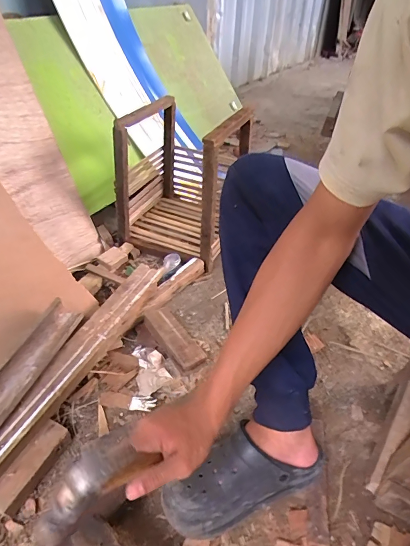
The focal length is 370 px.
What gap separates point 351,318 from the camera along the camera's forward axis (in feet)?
3.029

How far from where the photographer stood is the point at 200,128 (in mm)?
1790

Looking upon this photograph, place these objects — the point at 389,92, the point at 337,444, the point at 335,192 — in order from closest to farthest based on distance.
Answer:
1. the point at 389,92
2. the point at 335,192
3. the point at 337,444

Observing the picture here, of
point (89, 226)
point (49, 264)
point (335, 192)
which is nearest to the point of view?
point (335, 192)

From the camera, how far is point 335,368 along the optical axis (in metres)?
0.818

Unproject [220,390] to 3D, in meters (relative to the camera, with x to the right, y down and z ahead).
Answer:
(0.018, 0.134, 0.419)

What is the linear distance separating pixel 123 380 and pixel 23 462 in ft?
0.725

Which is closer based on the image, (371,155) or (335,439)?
(371,155)

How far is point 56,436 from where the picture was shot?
2.077 ft

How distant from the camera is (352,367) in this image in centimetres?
81.2

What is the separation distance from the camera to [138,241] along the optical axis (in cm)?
110.2

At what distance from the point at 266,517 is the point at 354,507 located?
147 mm

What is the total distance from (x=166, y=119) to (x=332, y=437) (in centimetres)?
96.9

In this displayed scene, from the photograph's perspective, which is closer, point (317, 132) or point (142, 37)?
point (142, 37)

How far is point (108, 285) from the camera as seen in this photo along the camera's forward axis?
968mm

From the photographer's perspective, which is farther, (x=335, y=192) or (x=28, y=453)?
(x=28, y=453)

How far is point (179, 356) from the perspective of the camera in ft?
2.478

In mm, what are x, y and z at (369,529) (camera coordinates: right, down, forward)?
(261, 406, 580)

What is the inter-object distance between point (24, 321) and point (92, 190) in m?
0.542

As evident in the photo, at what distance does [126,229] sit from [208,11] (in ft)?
6.844

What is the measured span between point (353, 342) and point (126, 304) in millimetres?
542

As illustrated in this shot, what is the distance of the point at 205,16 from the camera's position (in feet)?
7.825

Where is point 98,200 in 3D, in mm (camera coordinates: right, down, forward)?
(-336, -230, 1158)
